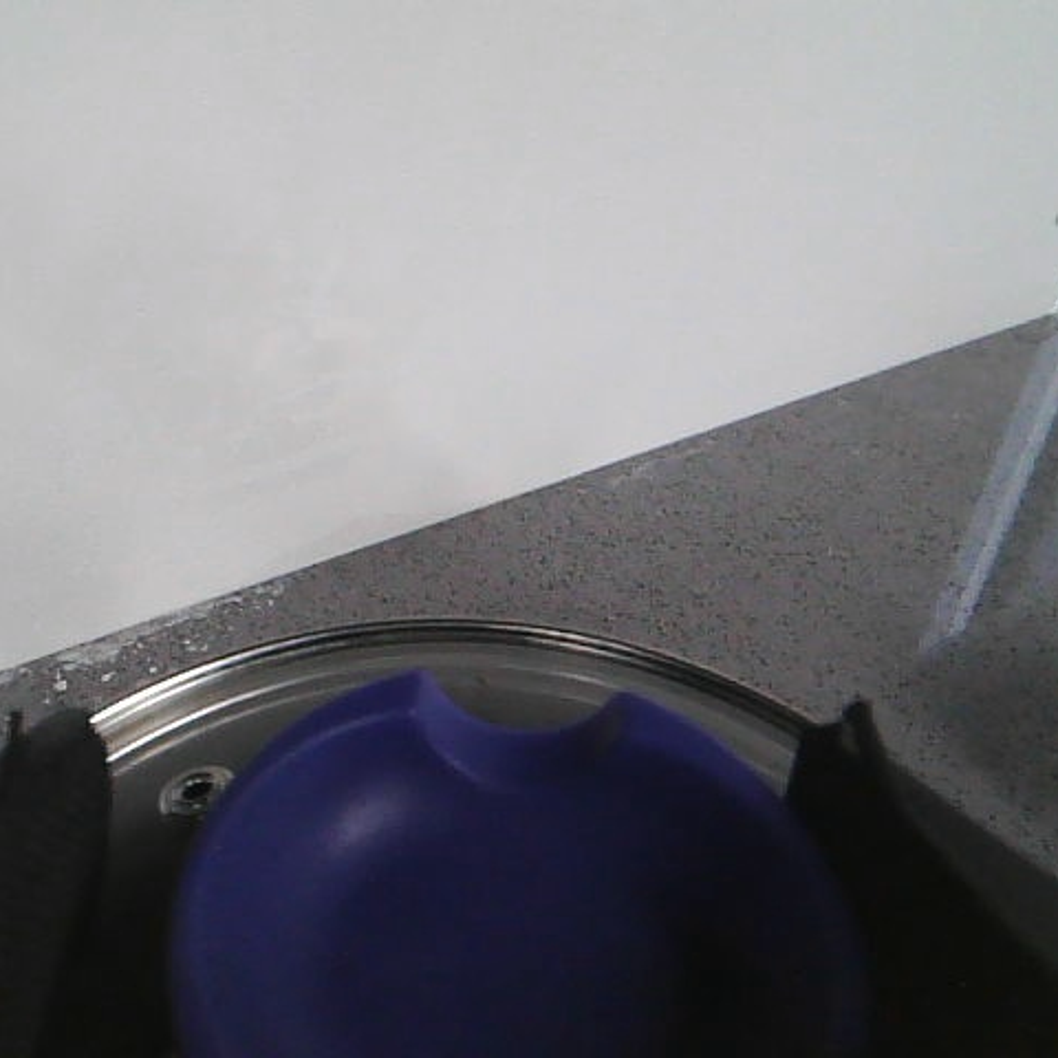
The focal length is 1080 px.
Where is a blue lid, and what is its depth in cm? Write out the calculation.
Pixel: (422, 880)
Edge pixels: (188, 865), (823, 865)
Apparent size = 823 − 188 = 635 px
Actual size ≈ 5.1 cm
Distance from the camera = focal length × actual size ÷ apparent size = 1080 × 5.1 ÷ 635 = 8.7 cm
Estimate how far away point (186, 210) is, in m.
0.325
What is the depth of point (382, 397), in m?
0.402
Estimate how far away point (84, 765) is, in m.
0.096
